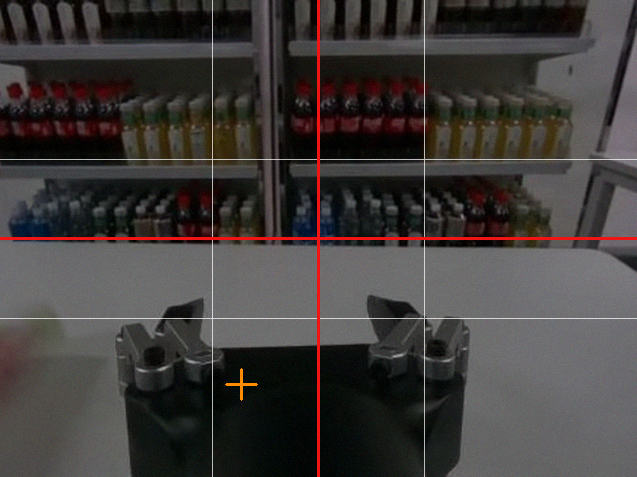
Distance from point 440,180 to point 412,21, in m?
I get 0.57 meters.
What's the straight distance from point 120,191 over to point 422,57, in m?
Around 1.22 meters.
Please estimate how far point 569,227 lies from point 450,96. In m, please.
It's about 0.62 meters.
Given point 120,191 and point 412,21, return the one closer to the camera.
Point 412,21, I think.
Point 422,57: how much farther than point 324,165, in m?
0.21 meters.
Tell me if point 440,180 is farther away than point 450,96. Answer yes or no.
yes
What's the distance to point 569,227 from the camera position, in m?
1.53 meters.
